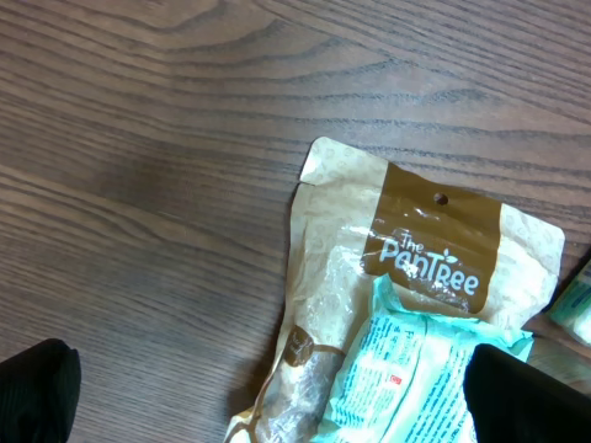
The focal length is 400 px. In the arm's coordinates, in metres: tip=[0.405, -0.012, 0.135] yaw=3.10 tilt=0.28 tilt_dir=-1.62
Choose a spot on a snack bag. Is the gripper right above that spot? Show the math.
Snack bag: at (467, 254)
Spot straight below the gripper: (263, 238)
Offset right in the image ≈ 0.107 m
Offset up in the image ≈ -0.002 m
Image right, in the arm's axes = (cos(yaw), sin(yaw)) = (cos(3.10), sin(3.10)) = (-0.999, 0.042)
Image up, in the arm's axes = (-sin(yaw), cos(yaw)) = (-0.042, -0.999)
Move = offset right * image right + offset up * image up = 0.107 * (-0.999, 0.042) + (-0.002) * (-0.042, -0.999) = (-0.107, 0.006) m
Goal = tip + move = (0.405, -0.012) + (-0.107, 0.006) = (0.298, -0.006) m
Distance to move = sqrt((-0.107)^2 + 0.006^2) = 0.107 m
Lined up (within 0.02 m)? 0.107 >= 0.02, so no
